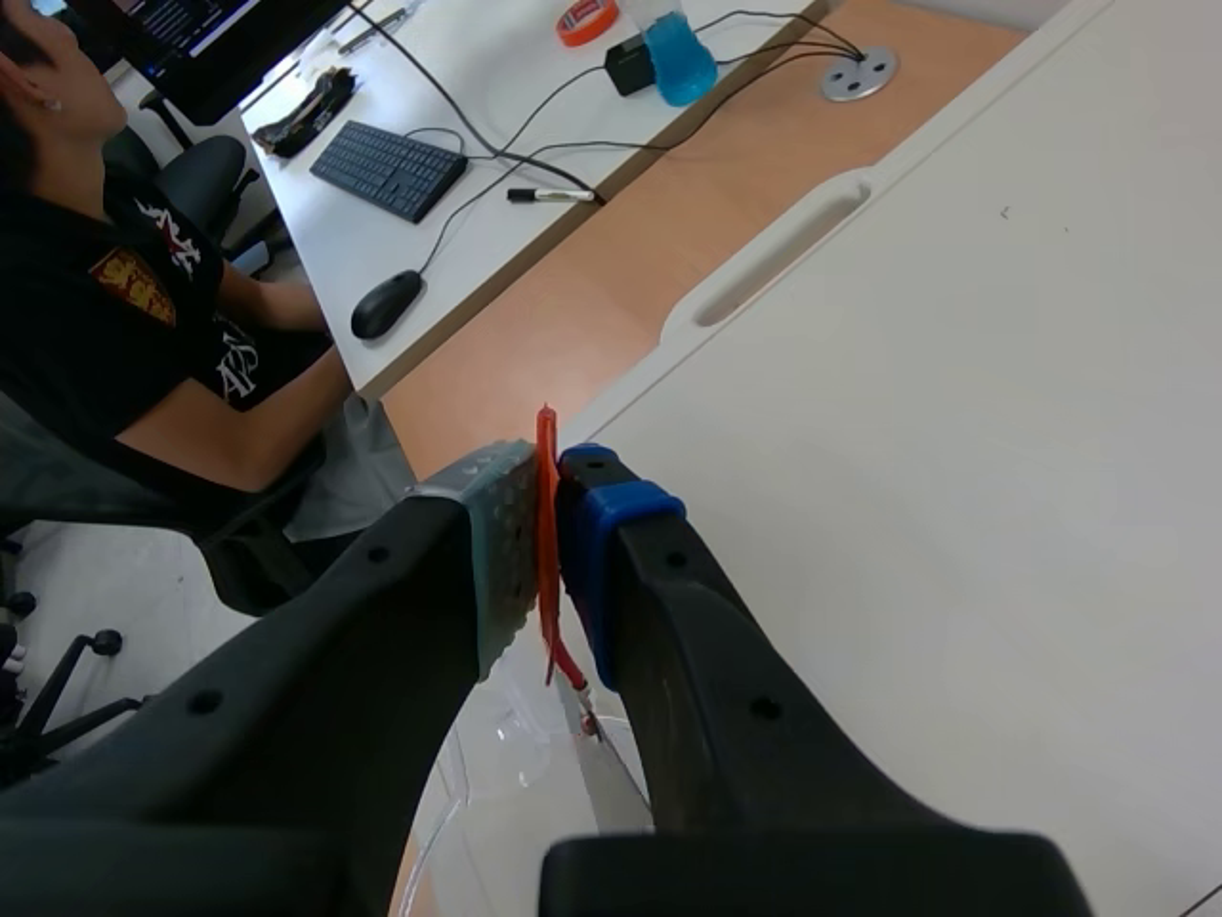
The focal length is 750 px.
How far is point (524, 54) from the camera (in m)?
1.093
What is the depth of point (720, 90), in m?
0.821
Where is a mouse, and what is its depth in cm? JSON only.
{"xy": [392, 297], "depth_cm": 87.9}
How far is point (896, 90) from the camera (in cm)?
69.7
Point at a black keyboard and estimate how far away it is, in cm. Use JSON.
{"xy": [396, 172], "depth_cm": 105.9}
